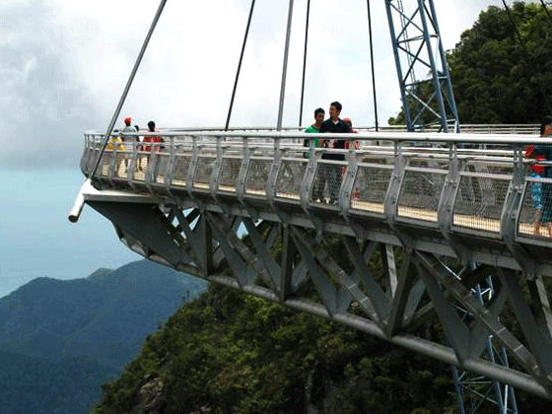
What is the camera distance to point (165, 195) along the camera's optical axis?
2785cm

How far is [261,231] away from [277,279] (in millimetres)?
5011

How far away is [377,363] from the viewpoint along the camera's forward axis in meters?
43.9

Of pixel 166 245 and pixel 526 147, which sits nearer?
pixel 526 147

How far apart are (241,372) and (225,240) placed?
97.9ft

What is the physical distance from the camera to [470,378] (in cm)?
3937

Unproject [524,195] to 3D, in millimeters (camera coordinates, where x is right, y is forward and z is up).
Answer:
(2706, 14045, 123)

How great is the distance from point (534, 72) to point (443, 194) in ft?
133

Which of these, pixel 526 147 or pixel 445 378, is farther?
pixel 445 378

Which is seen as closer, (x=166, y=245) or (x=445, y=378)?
(x=166, y=245)

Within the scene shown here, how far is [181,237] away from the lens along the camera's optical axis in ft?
96.3

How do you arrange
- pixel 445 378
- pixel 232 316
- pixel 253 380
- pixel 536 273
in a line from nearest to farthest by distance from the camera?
1. pixel 536 273
2. pixel 445 378
3. pixel 253 380
4. pixel 232 316

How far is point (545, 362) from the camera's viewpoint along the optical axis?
14.7 metres

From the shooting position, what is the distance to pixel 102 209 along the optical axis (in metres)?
29.0

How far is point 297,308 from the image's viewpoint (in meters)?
22.2

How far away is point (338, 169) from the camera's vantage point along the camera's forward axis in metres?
19.3

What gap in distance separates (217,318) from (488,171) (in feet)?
160

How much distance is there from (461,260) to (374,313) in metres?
3.81

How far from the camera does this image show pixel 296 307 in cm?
2217

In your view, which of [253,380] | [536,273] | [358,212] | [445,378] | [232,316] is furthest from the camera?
[232,316]

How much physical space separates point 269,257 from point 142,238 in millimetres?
6743

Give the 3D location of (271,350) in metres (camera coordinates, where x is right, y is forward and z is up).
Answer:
(-0.18, 53.59, -5.95)

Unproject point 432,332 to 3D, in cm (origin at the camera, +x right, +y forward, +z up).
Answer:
(518, 4284, -417)
